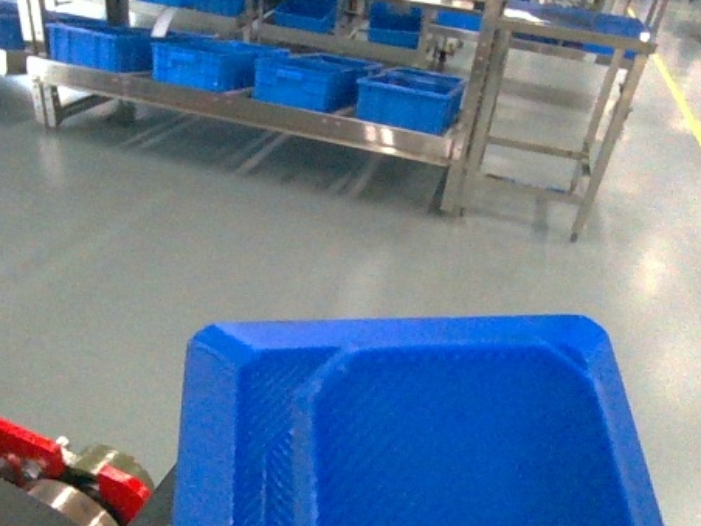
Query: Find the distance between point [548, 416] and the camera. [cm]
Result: 6.4 centimeters
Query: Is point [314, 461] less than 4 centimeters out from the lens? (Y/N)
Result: N
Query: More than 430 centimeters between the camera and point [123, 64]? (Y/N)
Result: N
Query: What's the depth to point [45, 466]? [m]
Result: 0.394 meters
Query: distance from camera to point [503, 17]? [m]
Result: 2.335 meters
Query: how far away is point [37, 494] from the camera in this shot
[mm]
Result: 372 millimeters
